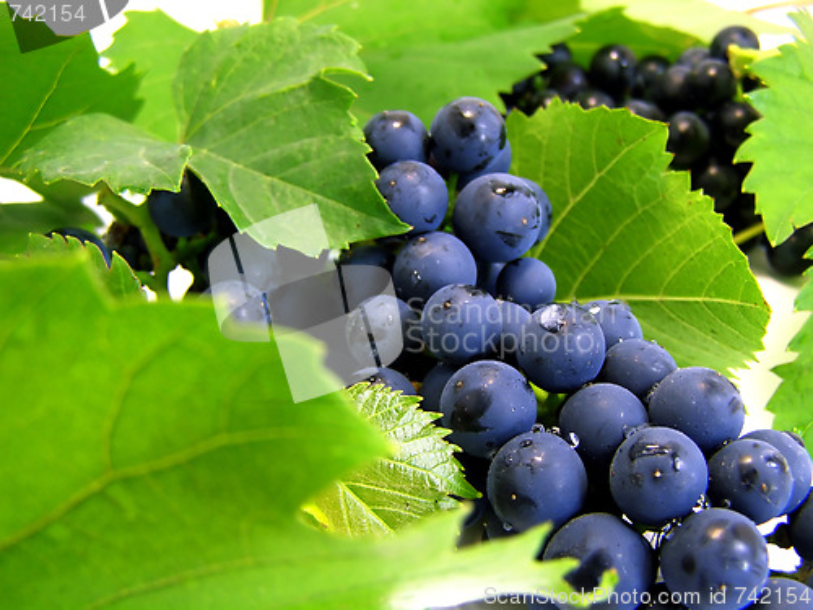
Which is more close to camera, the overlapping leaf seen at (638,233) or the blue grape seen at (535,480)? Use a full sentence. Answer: Weighing the overlapping leaf seen at (638,233) against the blue grape seen at (535,480) for camera distance, the nearer is the blue grape.
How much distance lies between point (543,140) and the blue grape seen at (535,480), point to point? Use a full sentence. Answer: As the crow flies, point (543,140) to the blue grape seen at (535,480) is 0.083 m.
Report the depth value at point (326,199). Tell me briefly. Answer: In camera coordinates, point (326,199) has a depth of 0.194 m.
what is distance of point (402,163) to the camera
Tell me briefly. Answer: From the lens, point (402,163) is about 0.199 m away.
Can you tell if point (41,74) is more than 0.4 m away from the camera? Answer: No
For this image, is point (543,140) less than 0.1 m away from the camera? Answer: No
